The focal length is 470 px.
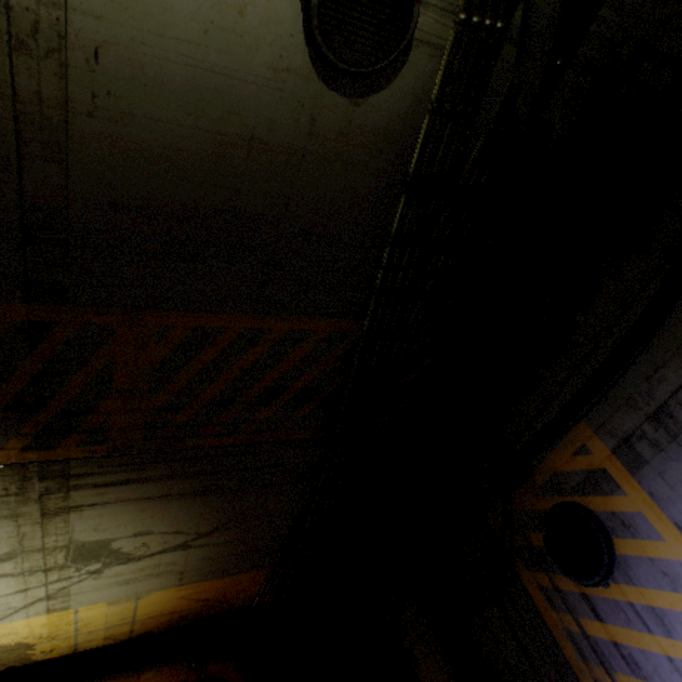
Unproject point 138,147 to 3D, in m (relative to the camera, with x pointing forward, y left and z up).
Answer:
(3.28, 1.42, 1.37)

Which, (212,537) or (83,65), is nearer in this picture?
(83,65)

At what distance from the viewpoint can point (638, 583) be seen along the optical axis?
4.61 metres

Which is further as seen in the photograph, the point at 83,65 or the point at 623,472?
the point at 623,472

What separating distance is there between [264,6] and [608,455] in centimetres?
500

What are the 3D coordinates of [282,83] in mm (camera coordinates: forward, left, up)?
(3297, 418, 1835)

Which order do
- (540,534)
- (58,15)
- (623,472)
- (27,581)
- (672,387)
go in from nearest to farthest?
(58,15) → (672,387) → (623,472) → (540,534) → (27,581)

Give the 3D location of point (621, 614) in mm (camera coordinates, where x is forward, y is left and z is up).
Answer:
(4760, -2756, -2670)

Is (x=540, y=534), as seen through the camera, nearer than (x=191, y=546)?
Yes

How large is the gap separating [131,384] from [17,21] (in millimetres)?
3106

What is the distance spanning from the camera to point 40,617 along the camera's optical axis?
7329 mm

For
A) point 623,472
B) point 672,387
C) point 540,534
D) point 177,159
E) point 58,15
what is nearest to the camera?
point 58,15

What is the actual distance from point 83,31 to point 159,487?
5.01 m

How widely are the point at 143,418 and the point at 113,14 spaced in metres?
3.75

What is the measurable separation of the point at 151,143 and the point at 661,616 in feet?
19.3

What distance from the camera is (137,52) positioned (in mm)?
2903

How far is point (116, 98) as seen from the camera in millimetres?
3037

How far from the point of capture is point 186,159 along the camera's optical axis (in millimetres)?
3442

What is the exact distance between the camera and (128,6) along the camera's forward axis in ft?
8.97

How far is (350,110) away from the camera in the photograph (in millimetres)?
3586

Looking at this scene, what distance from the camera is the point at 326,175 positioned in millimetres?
3898

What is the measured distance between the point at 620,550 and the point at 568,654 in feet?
4.78

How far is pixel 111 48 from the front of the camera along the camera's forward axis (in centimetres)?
285
